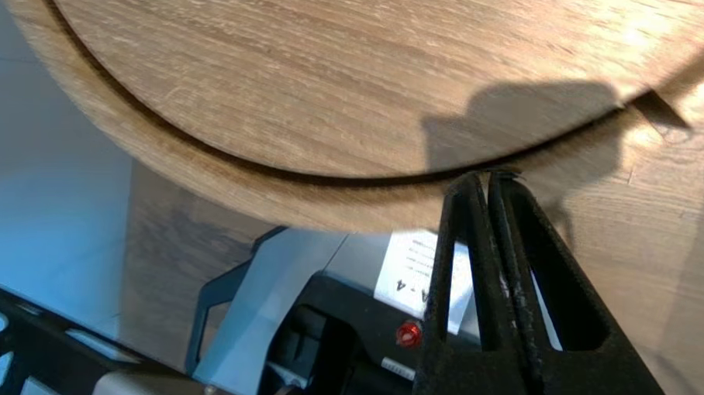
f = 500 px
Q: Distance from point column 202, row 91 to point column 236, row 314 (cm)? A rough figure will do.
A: 51 cm
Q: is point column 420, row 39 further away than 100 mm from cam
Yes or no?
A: yes
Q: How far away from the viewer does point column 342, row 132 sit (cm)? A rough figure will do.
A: 19 cm
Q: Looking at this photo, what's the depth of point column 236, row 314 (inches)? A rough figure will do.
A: 26 in
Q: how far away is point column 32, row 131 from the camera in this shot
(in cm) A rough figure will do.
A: 81 cm
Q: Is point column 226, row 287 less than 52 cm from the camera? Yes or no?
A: no
